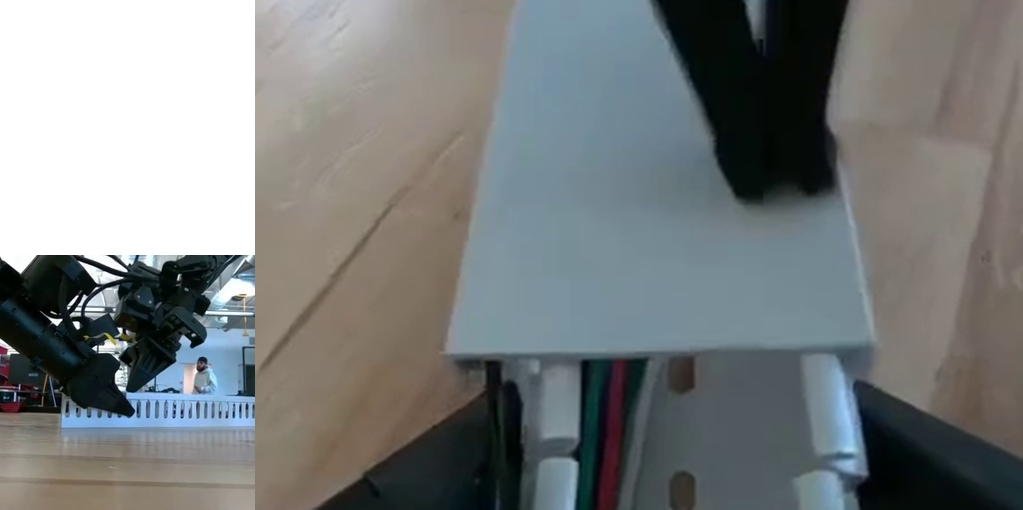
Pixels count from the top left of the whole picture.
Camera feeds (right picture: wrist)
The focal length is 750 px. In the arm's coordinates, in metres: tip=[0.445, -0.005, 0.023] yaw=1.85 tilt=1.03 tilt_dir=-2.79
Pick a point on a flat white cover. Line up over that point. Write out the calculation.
Flat white cover: pixel (663, 150)
Where the gripper would land: (690, 424)
Error right in the image: about -0.001 m
Error up in the image: about 0.027 m
Image right, in the arm's axes = (cos(yaw), sin(yaw)) = (cos(1.85), sin(1.85)) = (-0.276, 0.961)
Image up, in the arm's axes = (-sin(yaw), cos(yaw)) = (-0.961, -0.276)
Move = error right * image right + error up * image up = -0.001 * (-0.276, 0.961) + 0.027 * (-0.961, -0.276) = (-0.026, -0.008) m
New position = tip + move = (0.445, -0.005) + (-0.026, -0.008) = (0.419, -0.013) m
Length of the move = sqrt((-0.026)^2 + (-0.008)^2) = 0.027 m
Lined up already (within 0.02 m)? 0.027 >= 0.02, so no
